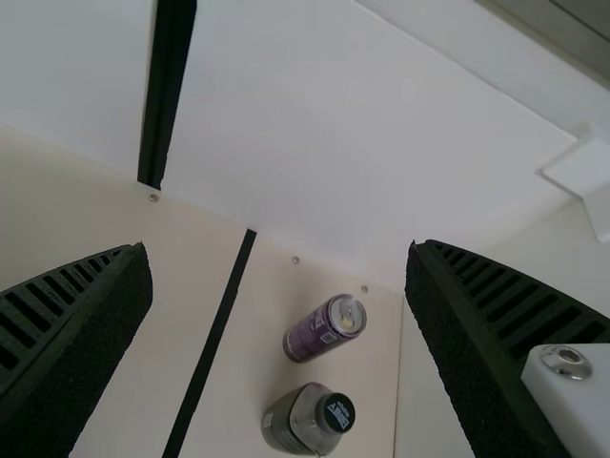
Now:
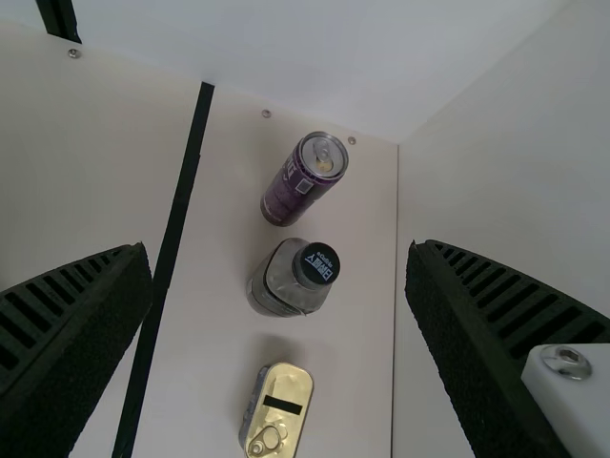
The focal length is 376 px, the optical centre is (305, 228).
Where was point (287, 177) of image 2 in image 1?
[314, 327]
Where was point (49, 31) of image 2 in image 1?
[138, 179]
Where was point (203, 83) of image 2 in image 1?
[248, 230]
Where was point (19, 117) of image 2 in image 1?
[102, 246]
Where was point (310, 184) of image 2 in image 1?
[333, 337]
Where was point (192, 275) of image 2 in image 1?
[216, 401]
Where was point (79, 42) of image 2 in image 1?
[159, 189]
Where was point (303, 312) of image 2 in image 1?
[317, 454]
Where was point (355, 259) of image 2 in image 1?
[360, 401]
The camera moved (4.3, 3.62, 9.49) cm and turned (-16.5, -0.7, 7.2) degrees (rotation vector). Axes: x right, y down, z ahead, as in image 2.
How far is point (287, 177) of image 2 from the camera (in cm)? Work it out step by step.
Same point in image 1: (314, 327)
Lens distortion: small
Corrected for the turn = (314, 327) rotated by (16.5, 0.7, -7.2) degrees = (324, 215)
Shift in y = 215 − 177 = 38 px
Pixels from centre = 215 − 228 = -13 px
Depth = (focal length × move down − pixels from centre × move ahead) / shift = (376 × 3.62 − (-13) × 9.49) / 38 = (1361.12 − (-123.37)) / 38 = 1484.49 / 38 = 39.1 cm
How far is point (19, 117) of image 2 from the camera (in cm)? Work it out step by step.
Same point in image 1: (102, 246)
Lens distortion: small
Corrected for the turn = (102, 246) rotated by (16.5, 0.7, -7.2) degrees = (101, 162)
Shift in x = 101 − 19 = 82 px
Pixels from centre = 101 − 305 = -204 px
Depth = (focal length × move right − pixels from centre × move ahead) / shift = (376 × 4.3 − (-204) × 9.49) / 82 = (1616.8 − (-1935.96)) / 82 = 3552.76 / 82 = 43.3 cm
